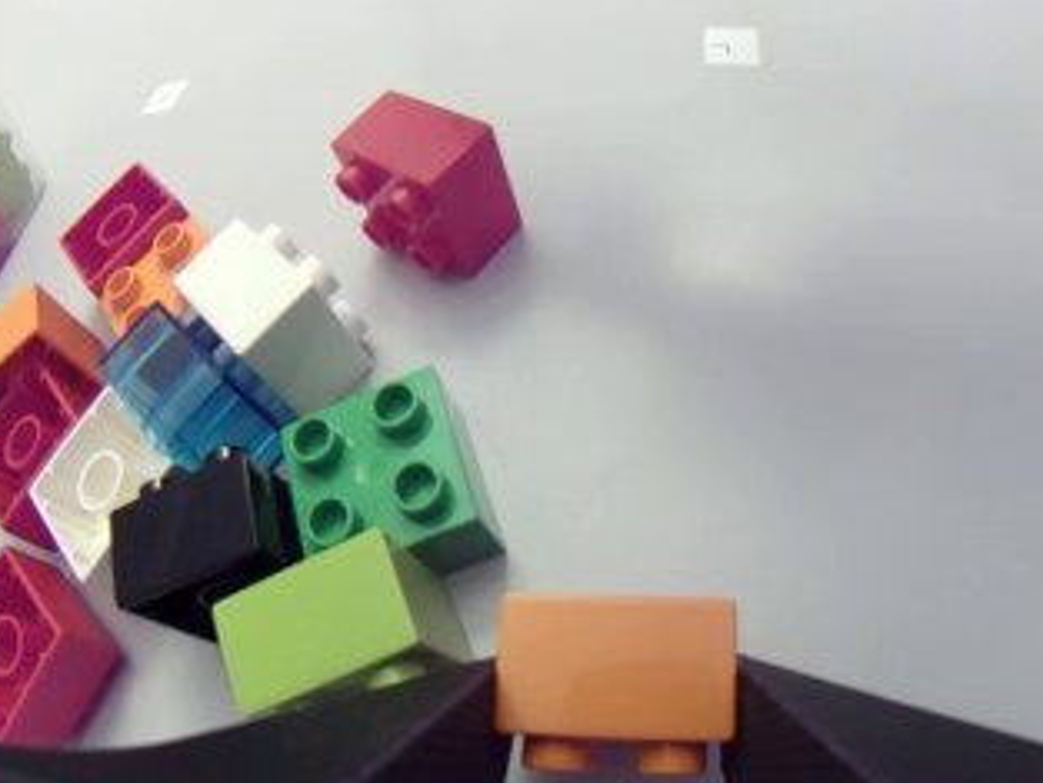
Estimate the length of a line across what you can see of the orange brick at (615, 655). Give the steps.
Actual size ≈ 2.0 cm
Edges: (613, 740), (617, 597)
Size in the image = √((617 − 613)² + (740 − 597)²) = 143 px
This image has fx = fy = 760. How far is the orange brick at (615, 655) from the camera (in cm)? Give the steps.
Distance from the camera = focal length × actual size / size in the image = 760 × 2.0 / 143 = 10.6 cm
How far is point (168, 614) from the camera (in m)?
0.116
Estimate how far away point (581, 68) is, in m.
0.186
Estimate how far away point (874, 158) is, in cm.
16.4
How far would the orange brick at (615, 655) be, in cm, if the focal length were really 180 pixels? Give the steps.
Distance from the camera = focal length × actual size / size in the image = 180 × 2.0 / 143 = 2.5 cm
